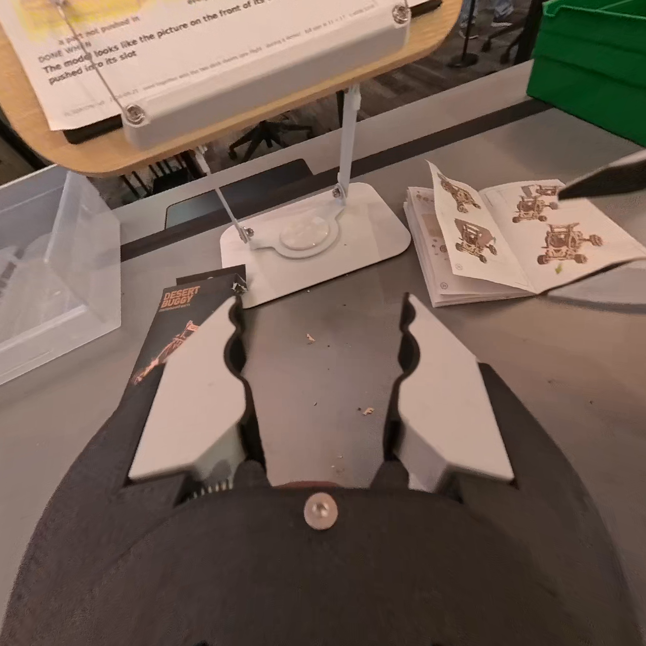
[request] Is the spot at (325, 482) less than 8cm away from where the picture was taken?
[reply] No.
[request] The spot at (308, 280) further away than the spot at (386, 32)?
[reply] Yes.
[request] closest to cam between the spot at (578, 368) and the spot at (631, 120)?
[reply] spot at (578, 368)
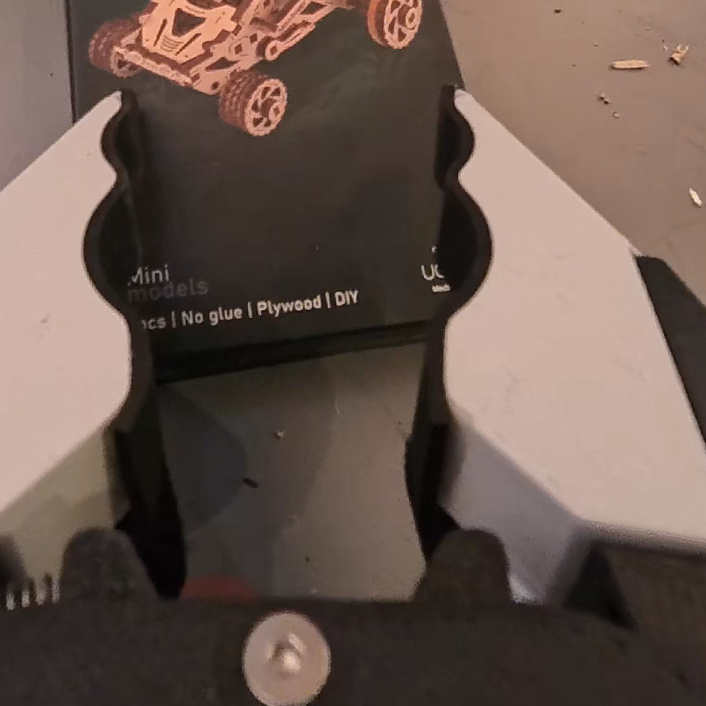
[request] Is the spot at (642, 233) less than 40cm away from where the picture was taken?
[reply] Yes.
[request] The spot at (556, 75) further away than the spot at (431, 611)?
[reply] Yes.
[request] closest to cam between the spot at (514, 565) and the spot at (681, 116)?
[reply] spot at (514, 565)
